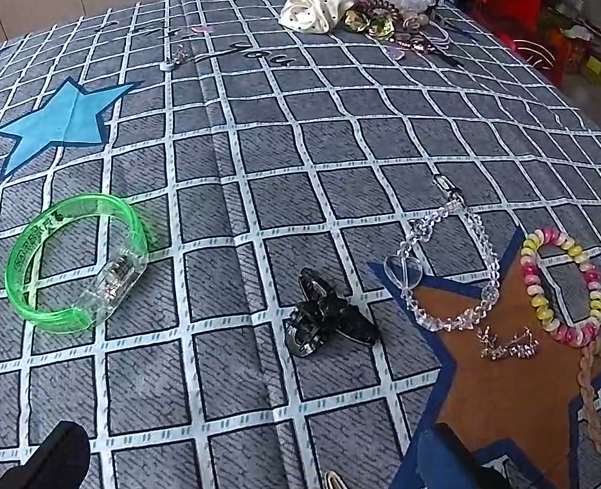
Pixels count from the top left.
**Let me know the depth of pixel (56, 209). Report lengths in millimeters. A rough figure will do.**
183mm

**How far away from the viewer does pixel (387, 65) sit (millimeters)? A rough figure will do.**
323mm

**What's the 3D distance pixel (490, 30) to pixel (403, 132) (millimeters)? A rough figure will do.**
1476mm

